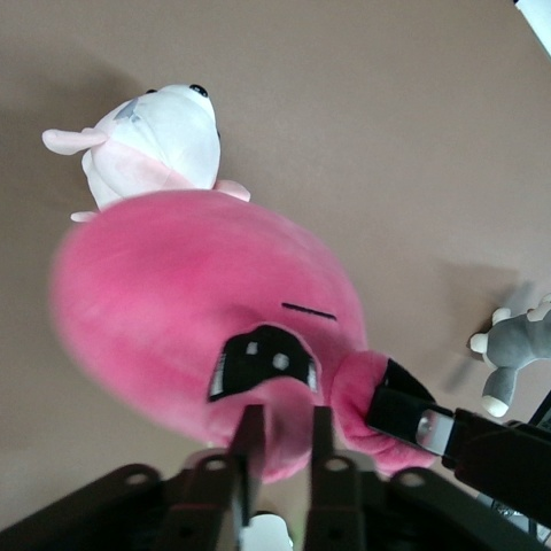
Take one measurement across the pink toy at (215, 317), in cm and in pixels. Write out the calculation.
Actual span ≈ 20.0 cm
Endpoints: (67, 238), (370, 400)
Span in the image = √((370 - 67)² + (400 - 238)²) = 344 px
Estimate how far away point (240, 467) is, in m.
0.12
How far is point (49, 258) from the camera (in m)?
0.48
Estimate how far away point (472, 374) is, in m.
0.95
